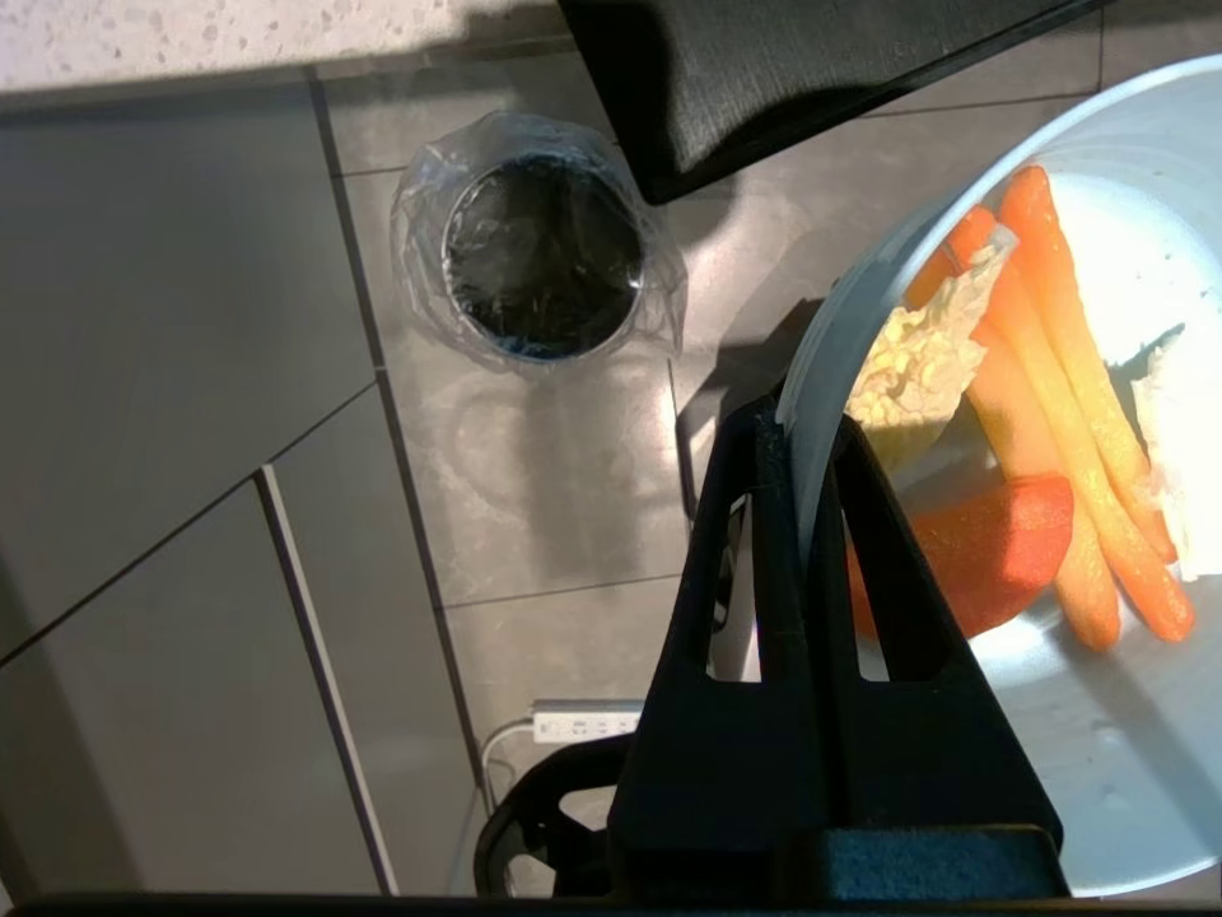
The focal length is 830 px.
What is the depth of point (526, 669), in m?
1.24
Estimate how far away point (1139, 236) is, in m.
0.14
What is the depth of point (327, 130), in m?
0.96
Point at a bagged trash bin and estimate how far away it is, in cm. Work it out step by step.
Pixel: (539, 259)
Edges: (394, 262), (660, 220)
Size in pixels = √((660 − 394)² + (262 − 220)²) = 269 px
True size ≈ 25.4 cm
Depth = focal length × true size / size in pixels = 830 × 25.4 / 269 = 78.4 cm
